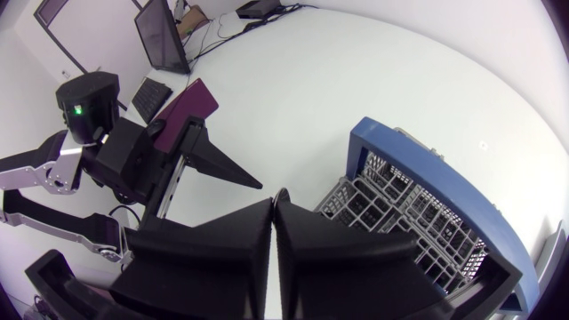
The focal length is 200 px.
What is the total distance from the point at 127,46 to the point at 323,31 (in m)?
2.31

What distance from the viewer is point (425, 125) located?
293 mm

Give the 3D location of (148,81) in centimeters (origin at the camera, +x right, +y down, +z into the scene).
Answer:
(-67.6, -36.4, 87.5)

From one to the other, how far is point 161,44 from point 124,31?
162.9 centimetres

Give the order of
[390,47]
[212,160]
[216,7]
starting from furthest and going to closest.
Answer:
1. [216,7]
2. [390,47]
3. [212,160]

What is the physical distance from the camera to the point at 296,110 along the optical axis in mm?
419

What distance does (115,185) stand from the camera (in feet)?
0.48

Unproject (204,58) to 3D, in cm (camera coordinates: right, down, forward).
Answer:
(-30.4, -39.0, 76.1)

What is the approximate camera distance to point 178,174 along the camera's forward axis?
0.610ft

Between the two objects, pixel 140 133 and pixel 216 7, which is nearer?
pixel 140 133

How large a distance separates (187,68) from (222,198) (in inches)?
22.85

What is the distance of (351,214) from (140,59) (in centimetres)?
262.9

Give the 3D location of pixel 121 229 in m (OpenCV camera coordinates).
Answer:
(-0.323, 0.167, 0.305)

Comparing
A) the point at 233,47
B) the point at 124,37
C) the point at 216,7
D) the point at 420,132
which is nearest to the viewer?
the point at 420,132

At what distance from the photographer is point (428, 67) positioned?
34.5cm

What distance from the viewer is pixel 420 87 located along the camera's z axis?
1.085ft

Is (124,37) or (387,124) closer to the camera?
(387,124)

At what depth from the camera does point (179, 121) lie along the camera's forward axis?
579 mm

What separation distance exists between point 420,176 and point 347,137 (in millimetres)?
273

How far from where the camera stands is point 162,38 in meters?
0.68

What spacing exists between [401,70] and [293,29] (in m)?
0.41

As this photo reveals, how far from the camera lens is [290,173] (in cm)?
35.2

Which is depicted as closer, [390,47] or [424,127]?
[424,127]
